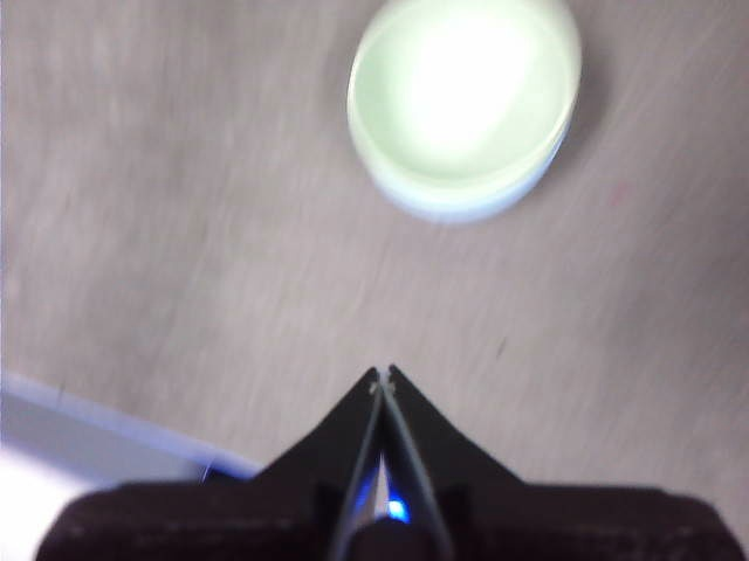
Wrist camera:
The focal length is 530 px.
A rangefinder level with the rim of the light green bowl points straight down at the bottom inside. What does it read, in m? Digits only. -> 0.079
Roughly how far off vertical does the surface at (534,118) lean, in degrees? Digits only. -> 27
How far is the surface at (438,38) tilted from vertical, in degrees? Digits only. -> 8
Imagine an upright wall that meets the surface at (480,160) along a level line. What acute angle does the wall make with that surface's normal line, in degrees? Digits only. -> 44
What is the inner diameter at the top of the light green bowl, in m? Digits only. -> 0.129
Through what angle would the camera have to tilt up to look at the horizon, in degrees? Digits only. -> 73
